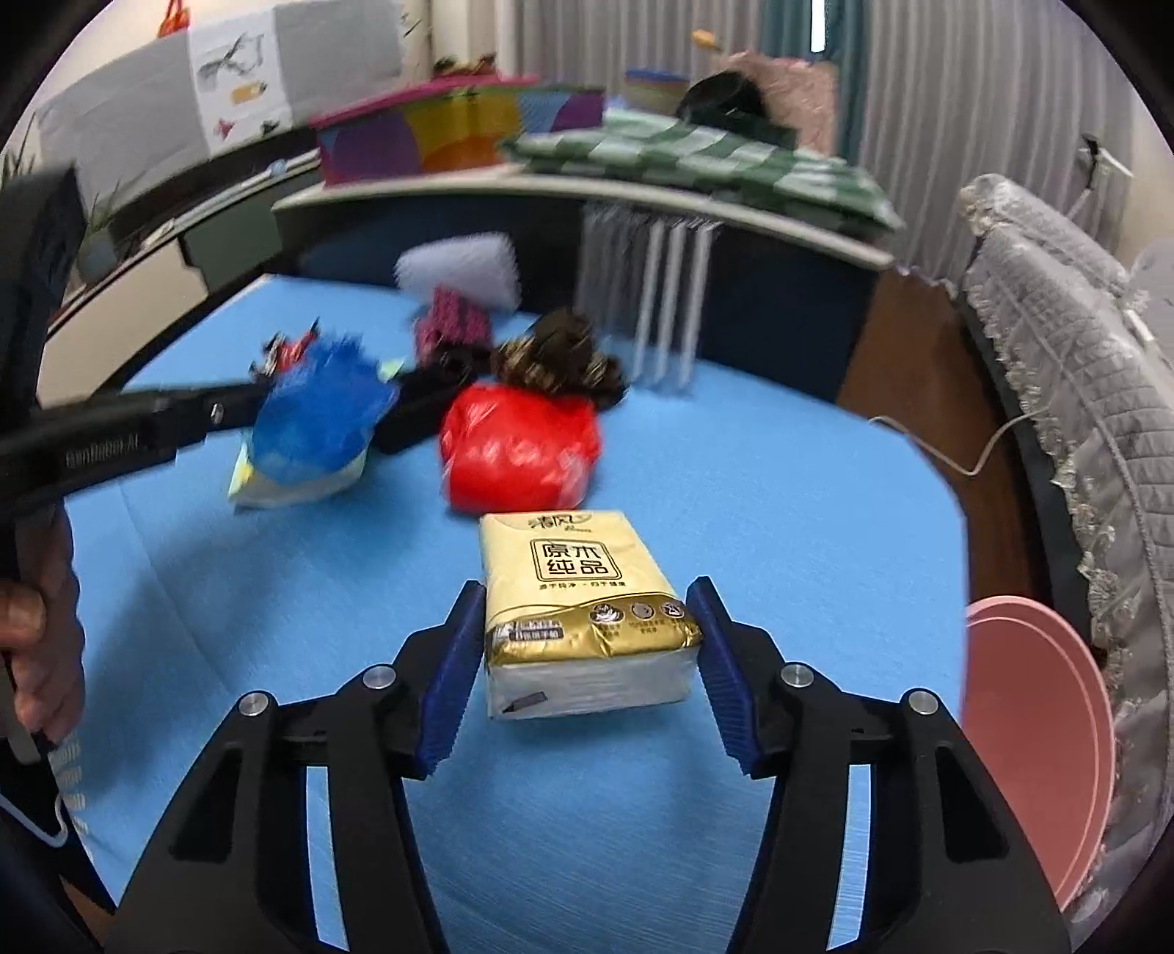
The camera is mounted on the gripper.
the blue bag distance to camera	0.130 metres
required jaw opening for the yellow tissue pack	0.051 metres
